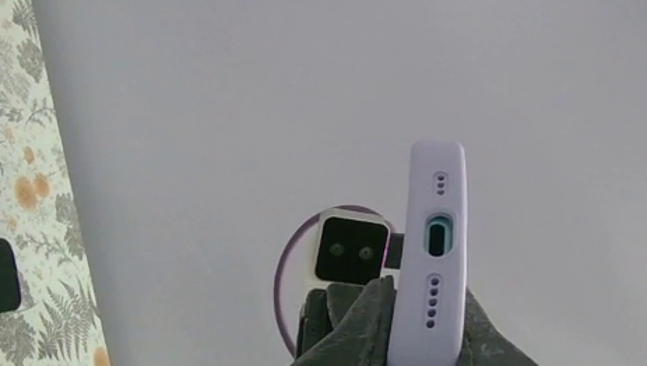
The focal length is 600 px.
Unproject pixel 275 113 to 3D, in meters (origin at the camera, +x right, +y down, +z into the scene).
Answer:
(-0.063, -0.097, 0.886)

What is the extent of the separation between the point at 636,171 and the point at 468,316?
0.838 m

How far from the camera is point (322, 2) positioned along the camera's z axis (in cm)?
89.0

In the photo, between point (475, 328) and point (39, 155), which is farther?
point (39, 155)

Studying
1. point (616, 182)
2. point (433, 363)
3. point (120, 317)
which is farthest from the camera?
point (120, 317)

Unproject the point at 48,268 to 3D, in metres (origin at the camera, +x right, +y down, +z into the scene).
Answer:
(-0.317, 0.103, 0.767)

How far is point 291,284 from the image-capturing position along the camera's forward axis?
0.865m

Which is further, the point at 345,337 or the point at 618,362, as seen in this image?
the point at 618,362

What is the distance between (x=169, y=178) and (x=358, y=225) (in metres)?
0.577

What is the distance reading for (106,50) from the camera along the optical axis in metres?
0.915

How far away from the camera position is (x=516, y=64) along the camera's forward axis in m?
0.854

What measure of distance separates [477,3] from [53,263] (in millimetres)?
658

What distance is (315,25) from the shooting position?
889 millimetres

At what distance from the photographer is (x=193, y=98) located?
0.899 metres

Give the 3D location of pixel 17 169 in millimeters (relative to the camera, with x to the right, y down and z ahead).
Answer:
(-342, -13, 756)

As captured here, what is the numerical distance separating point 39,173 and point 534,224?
65.0cm

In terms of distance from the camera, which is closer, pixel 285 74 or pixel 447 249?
pixel 447 249

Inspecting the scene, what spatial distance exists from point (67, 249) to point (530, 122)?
64.3 centimetres

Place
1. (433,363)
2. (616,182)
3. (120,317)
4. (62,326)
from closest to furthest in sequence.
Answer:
1. (433,363)
2. (62,326)
3. (616,182)
4. (120,317)

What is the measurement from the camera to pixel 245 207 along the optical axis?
0.882 meters

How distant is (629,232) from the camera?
0.819 meters

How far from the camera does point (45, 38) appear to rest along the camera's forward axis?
0.922 meters

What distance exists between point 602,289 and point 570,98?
0.286 m
